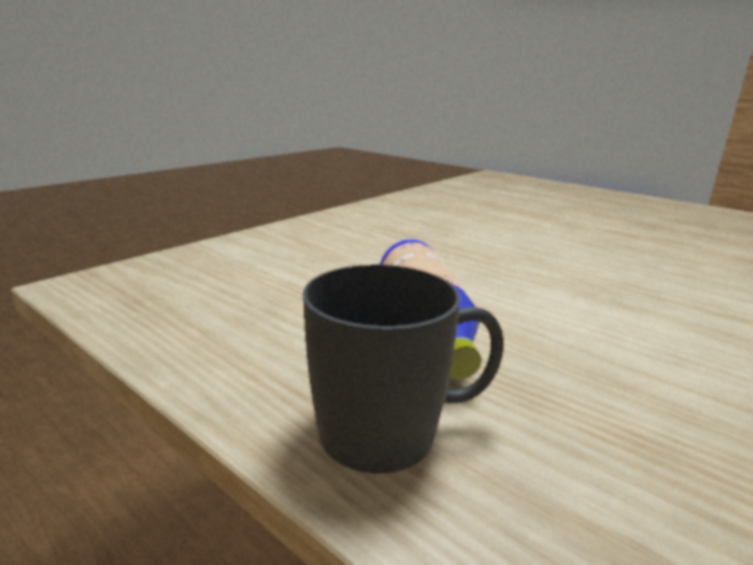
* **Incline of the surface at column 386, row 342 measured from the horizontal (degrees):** 90
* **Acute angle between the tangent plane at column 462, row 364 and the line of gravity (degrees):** 0
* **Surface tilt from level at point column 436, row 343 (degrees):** 89
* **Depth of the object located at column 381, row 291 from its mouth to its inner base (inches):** 4
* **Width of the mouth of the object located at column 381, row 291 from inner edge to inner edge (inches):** 4
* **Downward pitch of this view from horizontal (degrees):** 23
